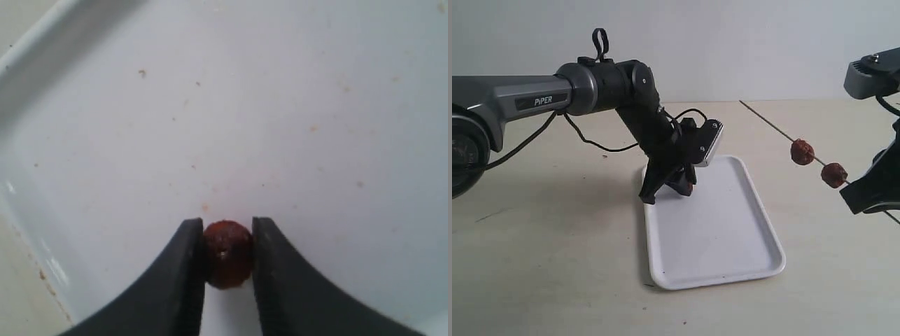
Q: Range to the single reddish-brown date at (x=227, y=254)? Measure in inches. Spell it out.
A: four inches
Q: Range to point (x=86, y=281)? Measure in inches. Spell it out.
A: six inches
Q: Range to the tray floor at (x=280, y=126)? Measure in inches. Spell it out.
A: five inches
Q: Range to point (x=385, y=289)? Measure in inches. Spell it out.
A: five inches
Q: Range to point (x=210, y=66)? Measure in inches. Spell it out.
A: five inches
